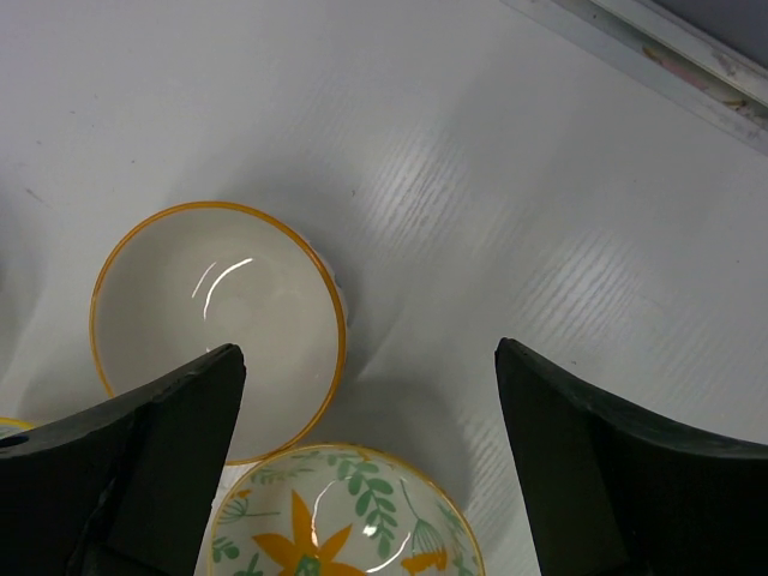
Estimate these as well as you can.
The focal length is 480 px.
<question>With the floral bowl at [324, 509] as the goal, is the required motion of the white bowl at [207, 275] to the left or to the right in the image?</question>
<answer>Right</answer>
<question>Regarding the picture, is the floral bowl at [324, 509] down or up from the white bowl at [207, 275]?</question>
<answer>Down</answer>
<question>Along the gripper's pointing axis, does a displacement of 50 mm leave the fingertips short of the plane level with the white bowl at [207, 275]? Yes or no?</question>
<answer>Yes</answer>
